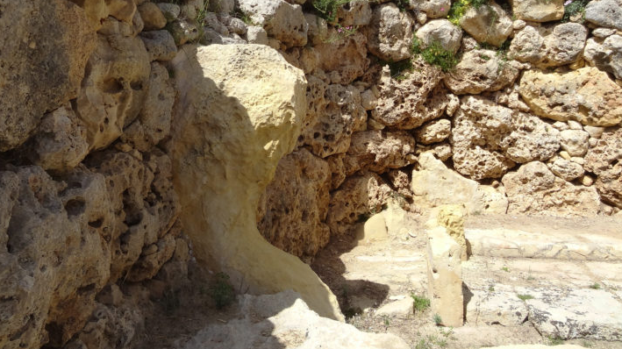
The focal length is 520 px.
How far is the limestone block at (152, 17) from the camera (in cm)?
371.9
